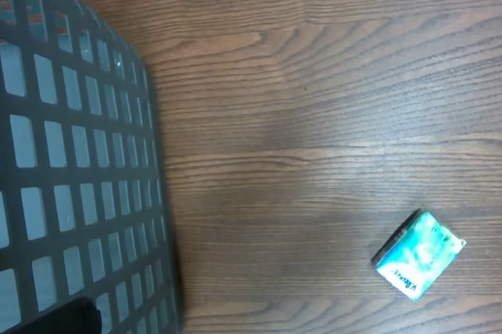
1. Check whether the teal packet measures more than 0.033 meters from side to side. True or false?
true
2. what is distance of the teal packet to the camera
Approximately 0.334 meters.
